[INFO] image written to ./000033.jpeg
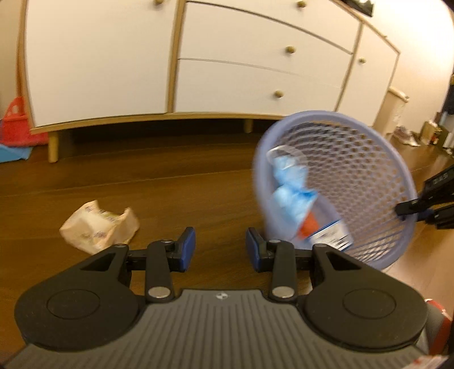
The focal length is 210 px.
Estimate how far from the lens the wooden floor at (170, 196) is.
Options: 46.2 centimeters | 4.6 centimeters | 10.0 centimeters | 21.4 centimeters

46.2 centimeters

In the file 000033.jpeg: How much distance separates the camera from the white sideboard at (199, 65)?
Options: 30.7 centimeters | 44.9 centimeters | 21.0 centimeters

44.9 centimeters

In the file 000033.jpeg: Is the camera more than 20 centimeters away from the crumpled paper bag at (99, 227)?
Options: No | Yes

Yes

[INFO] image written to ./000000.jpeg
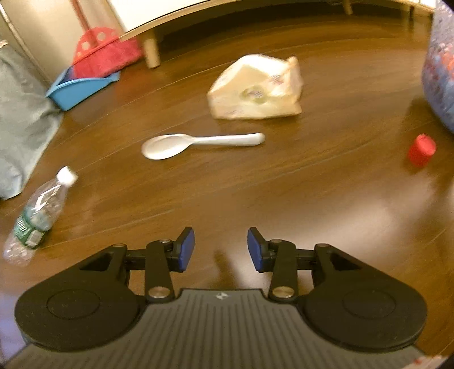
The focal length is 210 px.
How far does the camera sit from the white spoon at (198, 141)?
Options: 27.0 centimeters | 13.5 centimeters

27.0 centimeters

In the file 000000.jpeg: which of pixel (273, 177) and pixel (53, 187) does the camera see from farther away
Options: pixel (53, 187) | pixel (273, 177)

pixel (53, 187)

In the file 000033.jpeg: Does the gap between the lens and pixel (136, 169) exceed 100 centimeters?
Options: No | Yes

No

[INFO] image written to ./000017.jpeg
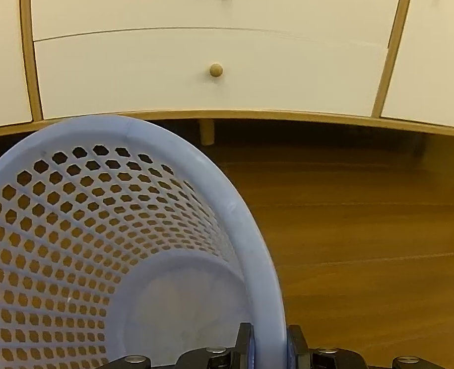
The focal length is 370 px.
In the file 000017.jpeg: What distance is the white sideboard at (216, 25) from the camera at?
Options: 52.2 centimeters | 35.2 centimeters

52.2 centimeters

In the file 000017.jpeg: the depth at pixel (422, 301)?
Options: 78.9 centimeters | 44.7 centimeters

44.7 centimeters

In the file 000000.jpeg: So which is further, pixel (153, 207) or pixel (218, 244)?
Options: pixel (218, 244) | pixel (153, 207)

pixel (153, 207)

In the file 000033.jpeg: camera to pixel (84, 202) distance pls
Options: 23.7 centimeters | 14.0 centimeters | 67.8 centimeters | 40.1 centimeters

40.1 centimeters

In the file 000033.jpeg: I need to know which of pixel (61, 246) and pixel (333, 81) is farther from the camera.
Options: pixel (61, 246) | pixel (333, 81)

pixel (333, 81)

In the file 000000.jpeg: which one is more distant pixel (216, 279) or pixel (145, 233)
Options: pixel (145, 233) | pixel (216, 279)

pixel (145, 233)

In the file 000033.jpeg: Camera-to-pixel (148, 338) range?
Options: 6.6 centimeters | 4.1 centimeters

4.1 centimeters

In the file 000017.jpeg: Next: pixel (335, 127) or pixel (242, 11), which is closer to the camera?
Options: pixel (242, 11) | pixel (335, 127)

pixel (242, 11)

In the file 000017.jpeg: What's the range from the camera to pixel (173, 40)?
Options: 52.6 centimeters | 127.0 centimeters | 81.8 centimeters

52.6 centimeters

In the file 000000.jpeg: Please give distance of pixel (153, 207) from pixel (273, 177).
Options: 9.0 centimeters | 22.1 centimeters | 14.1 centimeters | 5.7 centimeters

14.1 centimeters

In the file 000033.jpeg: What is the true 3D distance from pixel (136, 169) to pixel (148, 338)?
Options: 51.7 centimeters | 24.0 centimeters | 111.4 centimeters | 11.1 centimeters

51.7 centimeters

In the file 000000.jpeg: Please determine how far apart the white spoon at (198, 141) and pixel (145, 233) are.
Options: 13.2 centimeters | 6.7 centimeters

13.2 centimeters

